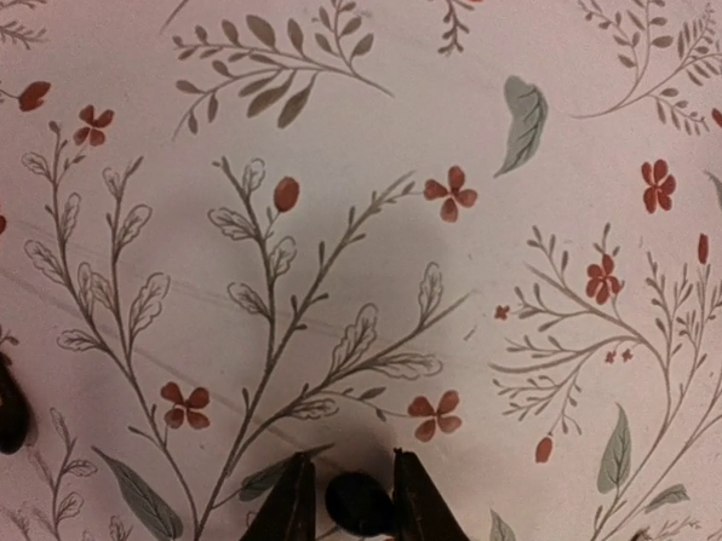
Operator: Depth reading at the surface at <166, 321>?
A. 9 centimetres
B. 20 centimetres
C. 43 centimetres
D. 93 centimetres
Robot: A
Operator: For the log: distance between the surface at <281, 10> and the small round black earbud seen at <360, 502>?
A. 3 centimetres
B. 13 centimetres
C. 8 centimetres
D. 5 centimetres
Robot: B
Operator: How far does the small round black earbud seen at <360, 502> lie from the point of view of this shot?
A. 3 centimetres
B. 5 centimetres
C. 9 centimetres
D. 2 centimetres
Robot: C
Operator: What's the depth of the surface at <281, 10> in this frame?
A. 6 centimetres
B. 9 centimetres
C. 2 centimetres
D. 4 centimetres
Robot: B
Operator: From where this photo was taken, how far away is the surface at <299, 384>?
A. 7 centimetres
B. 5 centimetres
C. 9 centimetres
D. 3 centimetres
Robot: C
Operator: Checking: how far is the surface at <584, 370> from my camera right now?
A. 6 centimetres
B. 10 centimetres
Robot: B
